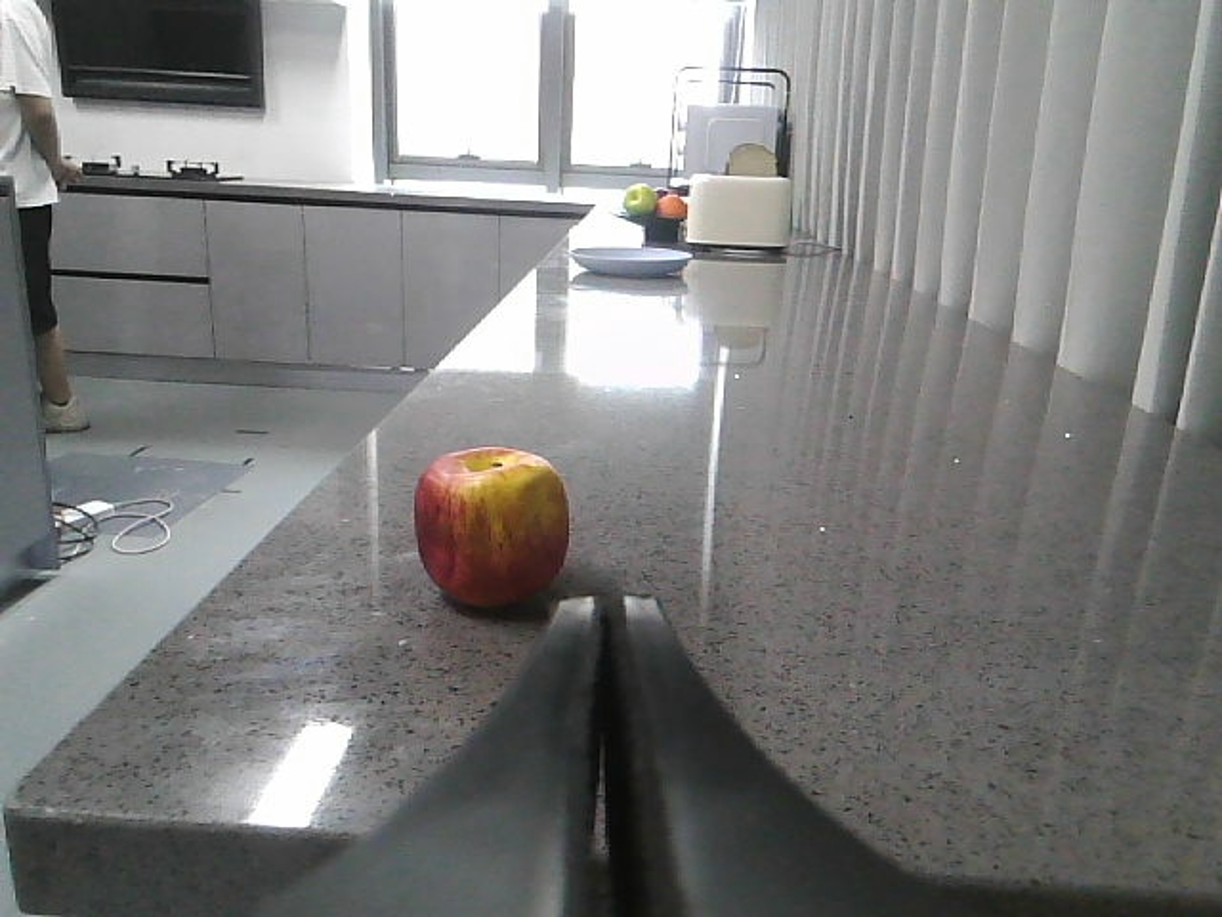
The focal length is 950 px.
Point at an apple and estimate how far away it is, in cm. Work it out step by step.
Location: (493, 526)
Endpoints: (492, 447), (492, 616)
Size in the image = 616 - 447 = 169 px
True size ≈ 7.7 cm
Depth = focal length · true size / size in the image = 950 · 7.7 / 169 = 43.3 cm
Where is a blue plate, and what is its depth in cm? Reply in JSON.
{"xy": [631, 260], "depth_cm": 162.6}
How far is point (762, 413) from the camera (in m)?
0.783
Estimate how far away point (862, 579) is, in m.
0.485
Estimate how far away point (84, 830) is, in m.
0.293
